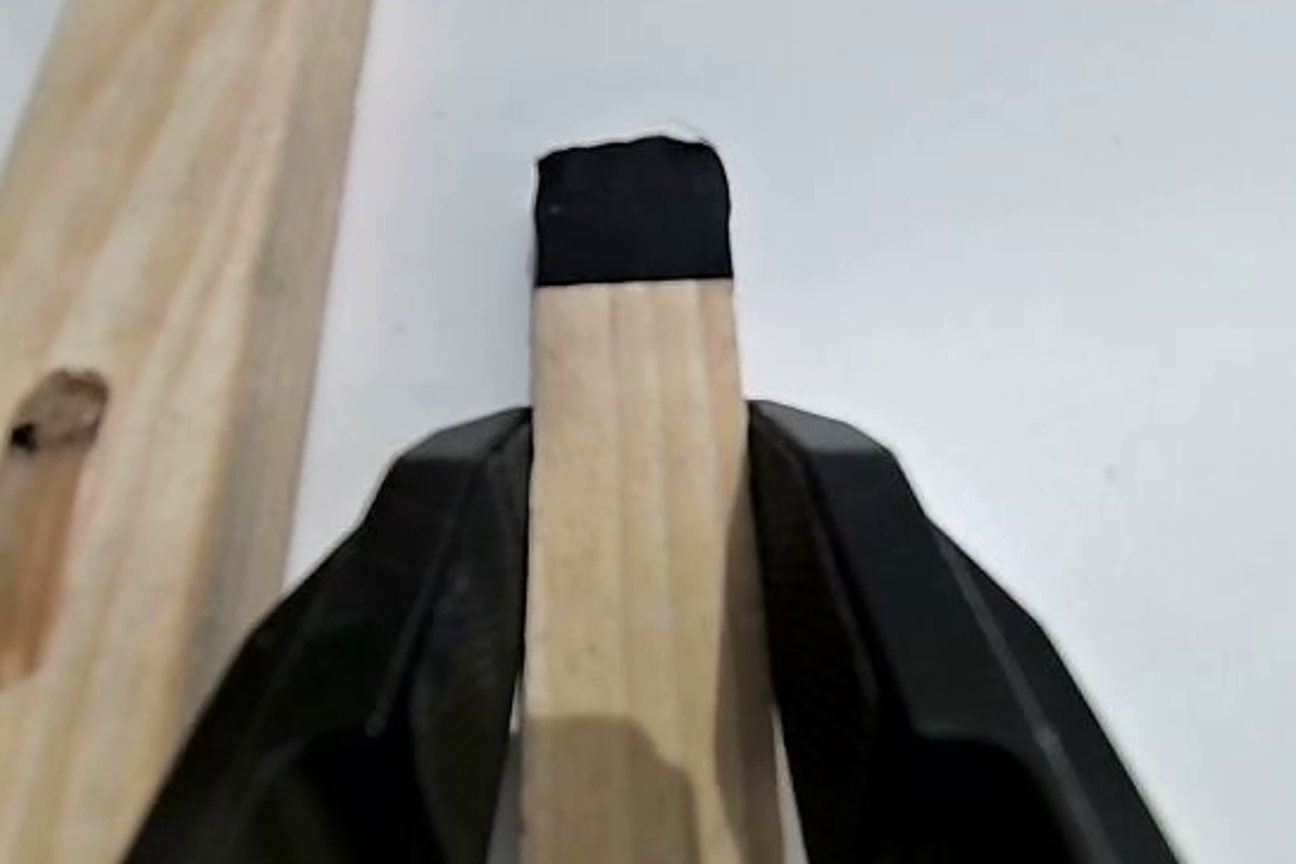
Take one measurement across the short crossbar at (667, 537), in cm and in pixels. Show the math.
True size: about 2.7 cm
Opposite edges: (530, 537), (751, 537)
Size in the image = 751 - 530 = 221 px
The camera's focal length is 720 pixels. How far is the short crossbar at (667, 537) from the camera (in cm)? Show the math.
Distance from the camera = focal length * true size / size in the image = 720 * 2.7 / 221 = 8.8 cm
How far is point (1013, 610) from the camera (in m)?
0.060
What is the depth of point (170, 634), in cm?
8.2
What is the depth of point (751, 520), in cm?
8.7
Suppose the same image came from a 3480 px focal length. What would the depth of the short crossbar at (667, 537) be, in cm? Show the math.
Distance from the camera = focal length * true size / size in the image = 3480 * 2.7 / 221 = 42.5 cm
